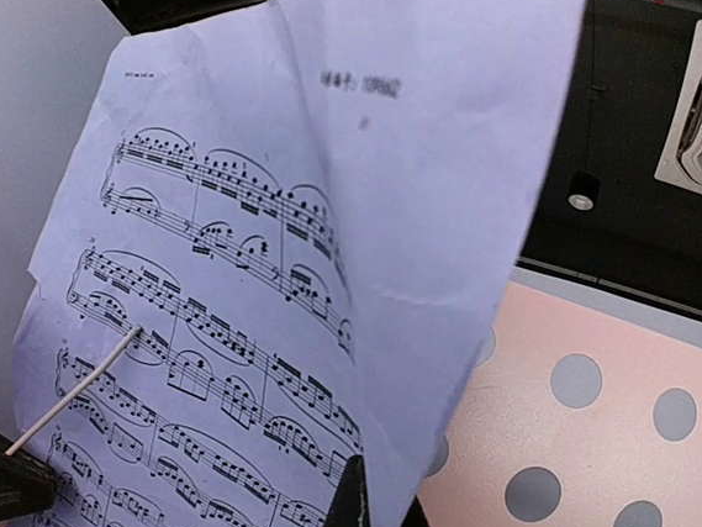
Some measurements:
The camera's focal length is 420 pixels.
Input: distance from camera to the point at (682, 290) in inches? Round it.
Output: 88 inches
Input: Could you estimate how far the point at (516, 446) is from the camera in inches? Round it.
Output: 5 inches
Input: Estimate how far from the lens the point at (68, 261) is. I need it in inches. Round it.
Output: 6 inches
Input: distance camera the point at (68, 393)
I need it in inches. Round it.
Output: 6 inches
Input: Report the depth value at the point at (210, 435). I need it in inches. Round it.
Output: 6 inches
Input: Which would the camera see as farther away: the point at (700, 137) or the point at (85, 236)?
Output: The point at (700, 137)
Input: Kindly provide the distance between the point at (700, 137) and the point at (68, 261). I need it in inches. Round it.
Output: 79 inches
